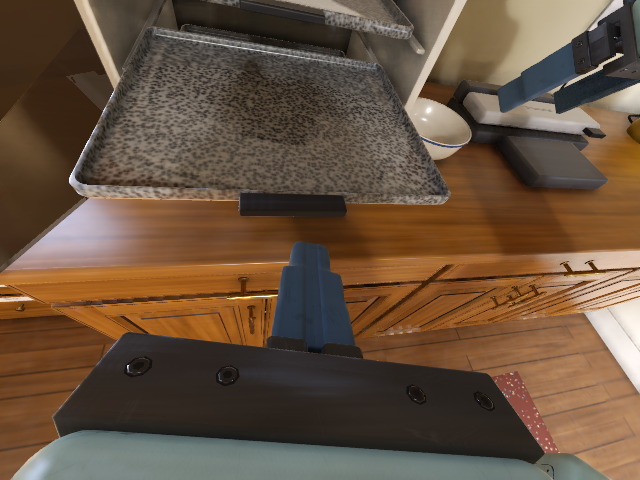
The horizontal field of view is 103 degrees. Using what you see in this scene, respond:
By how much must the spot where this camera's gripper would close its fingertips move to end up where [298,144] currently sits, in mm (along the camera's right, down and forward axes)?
(-12, -104, 89)

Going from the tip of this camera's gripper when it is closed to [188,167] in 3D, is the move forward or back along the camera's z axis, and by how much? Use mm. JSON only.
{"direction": "forward", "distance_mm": 47}

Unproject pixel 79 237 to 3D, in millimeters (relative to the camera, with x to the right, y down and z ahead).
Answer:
(-269, -3, 287)

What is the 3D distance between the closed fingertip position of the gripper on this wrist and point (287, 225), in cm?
20.5

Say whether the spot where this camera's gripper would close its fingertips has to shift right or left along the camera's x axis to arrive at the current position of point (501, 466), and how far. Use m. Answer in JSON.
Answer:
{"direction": "right", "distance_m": 0.043}

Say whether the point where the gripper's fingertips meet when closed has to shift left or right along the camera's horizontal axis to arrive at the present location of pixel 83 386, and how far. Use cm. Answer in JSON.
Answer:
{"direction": "left", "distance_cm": 3.6}

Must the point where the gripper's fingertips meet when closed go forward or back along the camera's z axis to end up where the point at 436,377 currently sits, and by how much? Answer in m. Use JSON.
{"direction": "back", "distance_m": 0.087}

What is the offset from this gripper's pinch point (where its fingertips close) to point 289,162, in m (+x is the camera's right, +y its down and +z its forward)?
(-0.019, -0.082, 0.073)

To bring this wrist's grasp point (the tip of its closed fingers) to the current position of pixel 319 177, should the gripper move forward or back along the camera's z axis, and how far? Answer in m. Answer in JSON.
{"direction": "forward", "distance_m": 0.070}

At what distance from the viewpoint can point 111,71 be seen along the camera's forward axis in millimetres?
251

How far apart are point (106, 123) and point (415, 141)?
282 millimetres

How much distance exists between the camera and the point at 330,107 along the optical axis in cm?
28.8

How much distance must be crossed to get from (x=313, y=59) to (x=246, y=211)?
0.275 metres

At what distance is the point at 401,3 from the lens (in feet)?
1.084

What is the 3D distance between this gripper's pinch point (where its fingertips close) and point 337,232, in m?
0.213

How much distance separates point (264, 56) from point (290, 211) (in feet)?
0.839

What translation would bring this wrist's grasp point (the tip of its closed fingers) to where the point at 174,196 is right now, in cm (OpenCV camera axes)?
(-9.4, -4.4, 2.7)

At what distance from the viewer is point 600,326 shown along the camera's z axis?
1411 mm

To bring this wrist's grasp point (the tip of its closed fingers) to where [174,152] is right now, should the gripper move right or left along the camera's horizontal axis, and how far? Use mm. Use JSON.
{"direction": "left", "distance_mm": 109}

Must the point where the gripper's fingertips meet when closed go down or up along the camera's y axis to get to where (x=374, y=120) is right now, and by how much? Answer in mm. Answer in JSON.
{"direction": "up", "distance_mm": 150}
